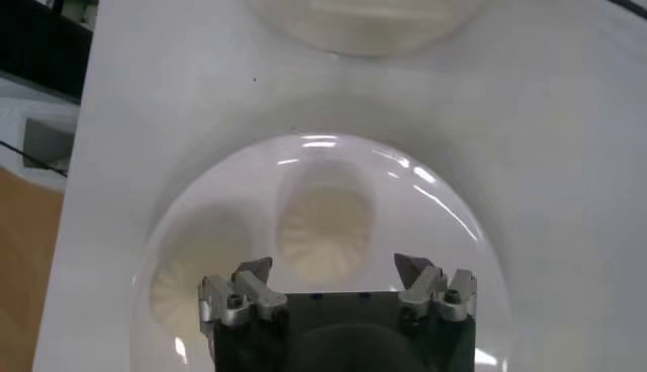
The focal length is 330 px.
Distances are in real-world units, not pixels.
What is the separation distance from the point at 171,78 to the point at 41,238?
1.08m

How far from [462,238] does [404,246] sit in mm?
51

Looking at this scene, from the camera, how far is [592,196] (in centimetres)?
32.0

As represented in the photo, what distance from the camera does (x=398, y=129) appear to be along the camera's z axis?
12.65 inches

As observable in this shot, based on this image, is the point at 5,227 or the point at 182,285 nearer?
the point at 182,285

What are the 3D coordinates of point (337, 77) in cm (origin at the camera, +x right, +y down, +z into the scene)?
(1.1, -11.2, 32.6)

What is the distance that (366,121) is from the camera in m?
0.32

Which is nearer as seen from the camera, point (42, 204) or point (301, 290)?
point (301, 290)

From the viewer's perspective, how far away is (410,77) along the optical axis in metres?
0.33

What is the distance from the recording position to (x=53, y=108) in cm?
82.4

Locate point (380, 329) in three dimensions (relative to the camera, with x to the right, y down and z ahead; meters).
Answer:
(0.023, 0.057, 0.138)

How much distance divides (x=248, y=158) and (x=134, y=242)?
13.2 cm

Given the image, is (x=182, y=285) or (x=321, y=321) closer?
(x=321, y=321)

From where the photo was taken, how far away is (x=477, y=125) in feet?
1.06

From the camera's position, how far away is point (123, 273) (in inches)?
11.75

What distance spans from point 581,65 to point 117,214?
0.48 m

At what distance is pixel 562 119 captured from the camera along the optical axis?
0.33 m

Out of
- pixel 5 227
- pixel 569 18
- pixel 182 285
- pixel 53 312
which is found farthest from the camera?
pixel 5 227

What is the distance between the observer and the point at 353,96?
32.4 cm

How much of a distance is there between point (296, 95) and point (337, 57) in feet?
0.18

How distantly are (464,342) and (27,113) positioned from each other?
1.09 meters

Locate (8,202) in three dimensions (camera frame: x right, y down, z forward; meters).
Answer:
(-1.017, 0.034, 1.058)

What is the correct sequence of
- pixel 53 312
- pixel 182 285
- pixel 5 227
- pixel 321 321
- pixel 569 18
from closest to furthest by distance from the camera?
1. pixel 321 321
2. pixel 182 285
3. pixel 53 312
4. pixel 569 18
5. pixel 5 227
